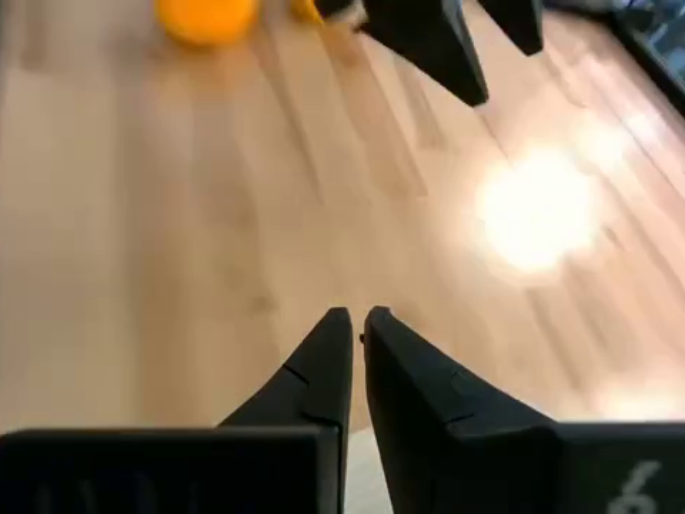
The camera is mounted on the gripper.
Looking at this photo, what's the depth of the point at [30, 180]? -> ~23.9 centimeters.
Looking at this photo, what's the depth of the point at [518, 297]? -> ~32.4 centimeters.
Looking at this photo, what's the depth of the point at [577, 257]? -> ~37.2 centimeters.
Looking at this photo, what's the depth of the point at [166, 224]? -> ~25.5 centimeters.
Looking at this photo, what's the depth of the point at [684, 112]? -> ~61.6 centimeters.
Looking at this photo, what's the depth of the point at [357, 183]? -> ~32.9 centimeters.
